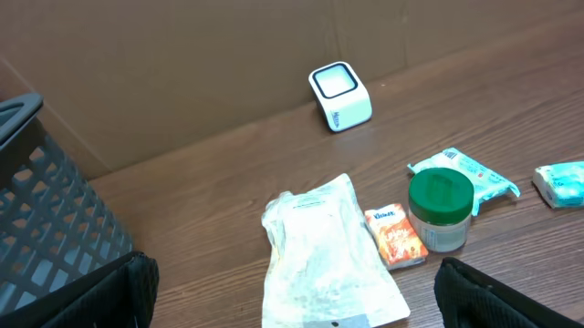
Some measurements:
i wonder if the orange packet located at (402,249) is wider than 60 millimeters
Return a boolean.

False

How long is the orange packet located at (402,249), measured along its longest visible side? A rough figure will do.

Probably 77 millimeters.

